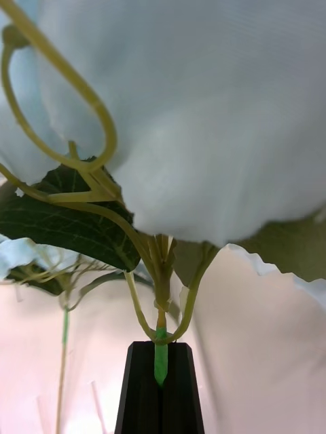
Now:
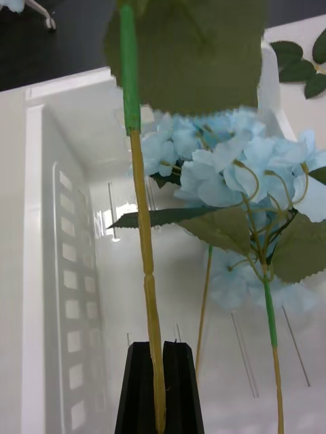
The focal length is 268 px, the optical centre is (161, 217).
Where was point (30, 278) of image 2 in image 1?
out of view
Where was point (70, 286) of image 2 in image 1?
out of view
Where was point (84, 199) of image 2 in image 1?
out of view
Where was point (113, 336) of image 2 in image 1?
out of view
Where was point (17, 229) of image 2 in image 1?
out of view
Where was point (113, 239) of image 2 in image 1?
out of view
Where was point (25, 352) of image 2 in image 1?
out of view
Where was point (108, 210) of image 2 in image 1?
out of view
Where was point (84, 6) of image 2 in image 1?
out of view
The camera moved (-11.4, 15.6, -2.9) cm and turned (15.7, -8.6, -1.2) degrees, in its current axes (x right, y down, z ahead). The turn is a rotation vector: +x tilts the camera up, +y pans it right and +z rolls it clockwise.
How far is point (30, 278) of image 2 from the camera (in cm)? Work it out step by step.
Match in image 1: out of view, so can't triangulate
Estimated depth ≈ 19.5 cm
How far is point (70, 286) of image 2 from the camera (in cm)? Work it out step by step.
Match in image 1: out of view, so can't triangulate
Estimated depth ≈ 23.1 cm
